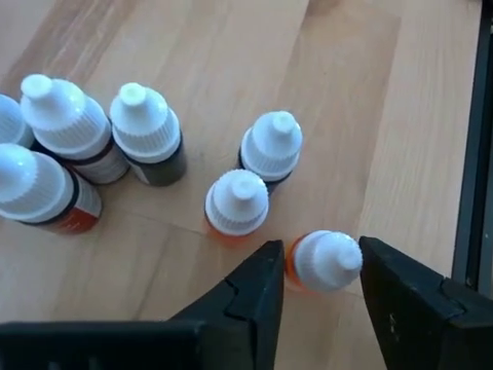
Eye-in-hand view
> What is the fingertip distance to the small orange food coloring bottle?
1.0 inches
